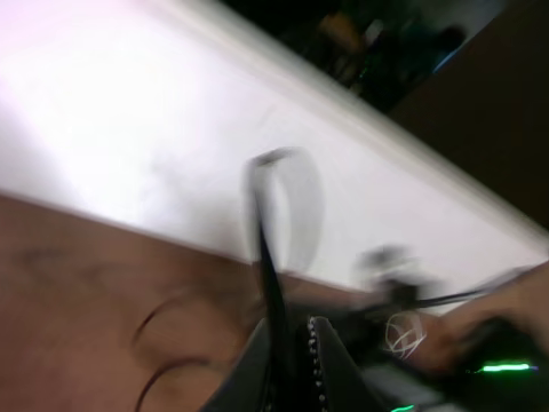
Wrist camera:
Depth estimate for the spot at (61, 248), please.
About 550 mm.
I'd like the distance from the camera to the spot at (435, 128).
About 862 mm.
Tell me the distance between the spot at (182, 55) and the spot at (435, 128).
About 652 mm.
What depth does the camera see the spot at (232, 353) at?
About 620 mm.
